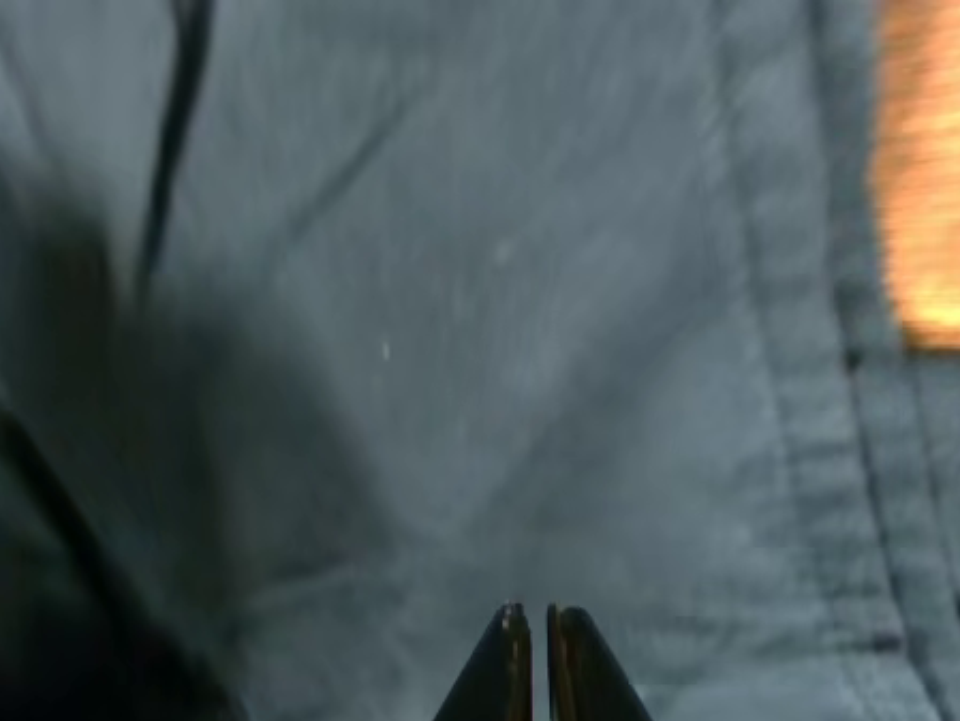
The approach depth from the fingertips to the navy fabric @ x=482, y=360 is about 5.7 cm.
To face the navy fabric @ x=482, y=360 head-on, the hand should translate 1.5 cm left and 1.7 cm up.
